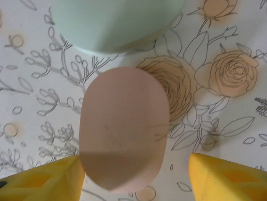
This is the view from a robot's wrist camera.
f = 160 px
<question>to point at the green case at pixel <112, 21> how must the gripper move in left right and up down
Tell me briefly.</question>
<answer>Approximately 1.0 centimetres to the left and 7.3 centimetres up.</answer>
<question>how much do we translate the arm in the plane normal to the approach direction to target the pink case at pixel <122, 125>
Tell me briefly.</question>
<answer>Roughly 0.6 centimetres to the left and 3.4 centimetres up.</answer>
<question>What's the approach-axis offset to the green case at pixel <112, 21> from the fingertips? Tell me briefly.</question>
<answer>Roughly 0.6 centimetres ahead of the tips.</answer>
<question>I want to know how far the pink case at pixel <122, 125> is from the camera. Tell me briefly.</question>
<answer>It's about 6.6 centimetres away.</answer>
